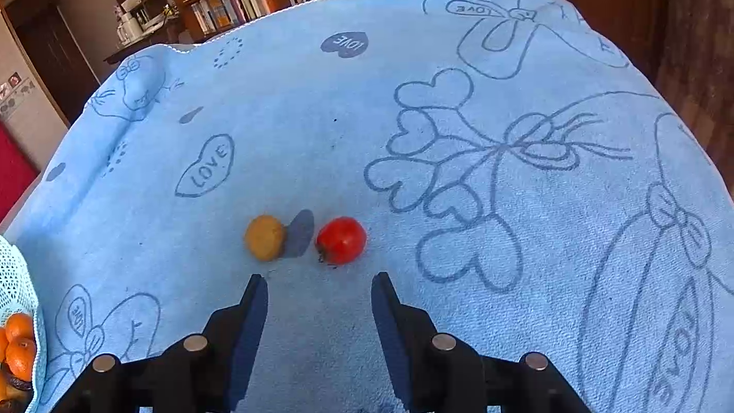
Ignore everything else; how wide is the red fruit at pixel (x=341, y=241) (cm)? 2.9 cm
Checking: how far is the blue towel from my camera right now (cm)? 16.8 cm
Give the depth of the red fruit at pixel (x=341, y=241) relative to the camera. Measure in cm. 17.2 cm
